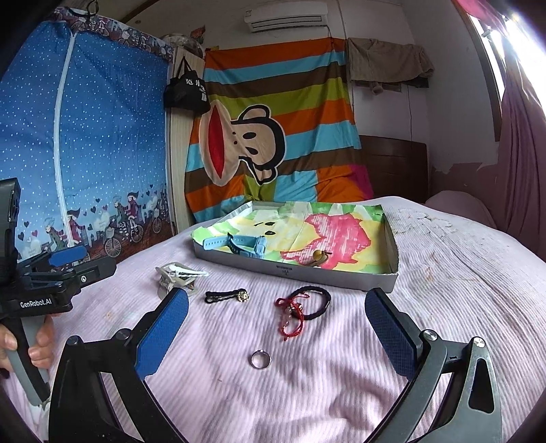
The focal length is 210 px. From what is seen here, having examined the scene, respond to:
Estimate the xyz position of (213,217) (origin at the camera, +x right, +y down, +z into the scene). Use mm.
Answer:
(-422, -88, 1403)

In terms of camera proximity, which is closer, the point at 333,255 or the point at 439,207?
the point at 333,255

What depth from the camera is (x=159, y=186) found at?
1.089m

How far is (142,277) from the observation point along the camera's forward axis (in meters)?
0.267

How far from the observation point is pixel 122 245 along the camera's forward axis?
2.716 ft

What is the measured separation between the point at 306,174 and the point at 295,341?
1.297 m

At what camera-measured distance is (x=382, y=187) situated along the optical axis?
1.509 m

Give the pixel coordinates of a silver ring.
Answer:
[261, 360]

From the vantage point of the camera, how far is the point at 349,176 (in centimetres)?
136.2

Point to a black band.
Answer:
(316, 302)

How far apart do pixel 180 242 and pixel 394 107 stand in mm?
1871

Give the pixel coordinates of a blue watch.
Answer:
(244,243)

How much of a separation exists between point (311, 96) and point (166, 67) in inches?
44.40

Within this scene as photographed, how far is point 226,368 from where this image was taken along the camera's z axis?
0.166 meters

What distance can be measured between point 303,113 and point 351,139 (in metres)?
0.421

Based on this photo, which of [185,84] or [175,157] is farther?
[175,157]

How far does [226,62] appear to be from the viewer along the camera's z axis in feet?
4.488

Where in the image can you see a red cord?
[292,315]

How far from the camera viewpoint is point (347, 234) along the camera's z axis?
0.420m

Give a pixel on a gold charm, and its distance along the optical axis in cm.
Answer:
(243,295), 26.2 cm

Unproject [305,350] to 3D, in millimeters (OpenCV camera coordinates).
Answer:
(30, 118, 178)

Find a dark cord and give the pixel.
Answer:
[319,256]
